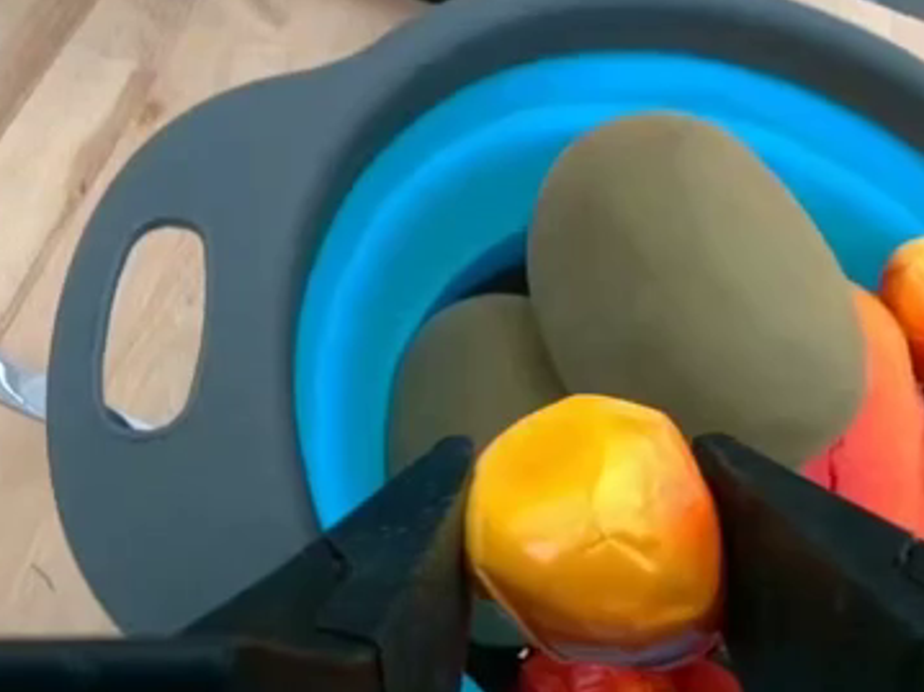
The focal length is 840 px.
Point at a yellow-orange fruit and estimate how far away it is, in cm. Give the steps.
Position in the image: (590, 538)
Edge pixels: (594, 397), (594, 659)
Apparent size = 659 − 397 = 262 px
Real size ≈ 2.8 cm
Depth = focal length × real size / apparent size = 840 × 2.8 / 262 = 9.0 cm
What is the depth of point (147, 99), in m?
0.42
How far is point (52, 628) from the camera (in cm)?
29.4
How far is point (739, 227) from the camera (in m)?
0.13
